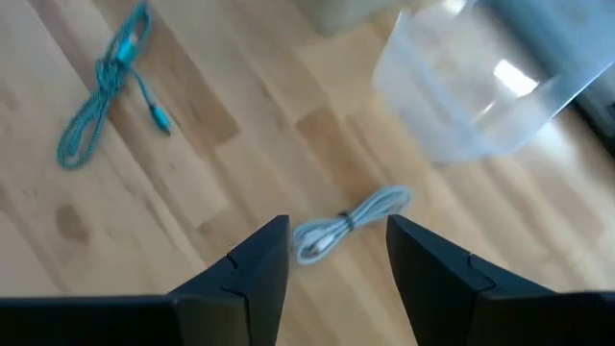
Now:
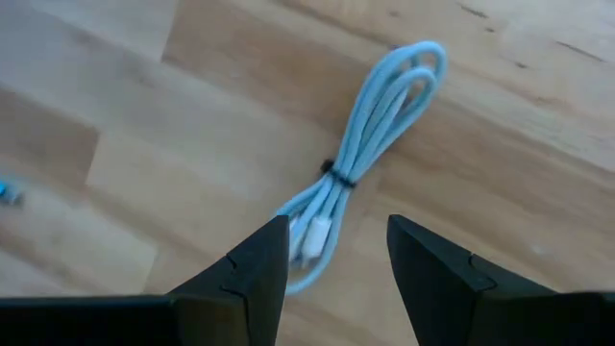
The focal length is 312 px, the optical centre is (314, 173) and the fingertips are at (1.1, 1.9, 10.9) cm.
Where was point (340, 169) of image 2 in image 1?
[352, 218]
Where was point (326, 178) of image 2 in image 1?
[342, 218]
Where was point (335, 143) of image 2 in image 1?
[350, 206]
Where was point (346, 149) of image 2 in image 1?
[358, 211]
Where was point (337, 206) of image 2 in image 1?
[340, 234]
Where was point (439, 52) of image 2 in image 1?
[410, 195]
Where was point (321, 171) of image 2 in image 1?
[337, 214]
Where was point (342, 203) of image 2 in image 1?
[342, 234]
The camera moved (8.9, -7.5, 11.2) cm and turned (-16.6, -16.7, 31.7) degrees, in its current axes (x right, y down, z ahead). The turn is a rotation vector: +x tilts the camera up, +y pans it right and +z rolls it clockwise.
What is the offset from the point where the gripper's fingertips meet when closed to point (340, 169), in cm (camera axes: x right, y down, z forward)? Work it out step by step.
Same point in image 1: (352, 218)
Lens distortion: small
With the camera's turn undone = (352, 218) rotated by (16.6, 16.7, -31.7) degrees = (442, 75)
Disparity in x = 442 - 340 = 102 px
Pixels from centre = 442 - 314 = 128 px
Depth = (focal length × move right - pixels from centre × move ahead) / disparity = (312 × 8.9 - 128 × 11.2) / 102 = (2776.8 - 1433.6) / 102 = 1343.2 / 102 = 13.2 cm
Right of the camera = (x - centre x) × depth / focal length = (340 - 314) × 13.2 / 312 = 1.1 cm
Down from the camera = (y - centre y) × depth / focal length = (169 - 173) × 13.2 / 312 = -0.2 cm
Offset = (right, down, depth) - fingertips = (1.1, -0.2, 13.2) - (1.1, 1.9, 10.9) = (0.0, -2.1, 2.3) cm
Would the fingertips close on that exact spot? no
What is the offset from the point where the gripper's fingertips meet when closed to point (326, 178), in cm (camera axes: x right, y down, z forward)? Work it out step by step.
Same point in image 1: (342, 218)
Lens distortion: small
With the camera's turn undone = (342, 218) rotated by (16.6, 16.7, -31.7) degrees = (431, 81)
Disparity in x = 431 - 326 = 105 px
Pixels from centre = 431 - 314 = 117 px
Depth = (focal length × move right - pixels from centre × move ahead) / disparity = (312 × 8.9 - 117 × 11.2) / 105 = (2776.8 - 1310.4) / 105 = 1466.4 / 105 = 14.0 cm
Right of the camera = (x - centre x) × depth / focal length = (326 - 314) × 14.0 / 312 = 0.5 cm
Down from the camera = (y - centre y) × depth / focal length = (178 - 173) × 14.0 / 312 = 0.2 cm
Offset = (right, down, depth) - fingertips = (0.5, 0.2, 14.0) - (1.1, 1.9, 10.9) = (-0.6, -1.7, 3.1) cm
Would the fingertips close on that exact spot? no
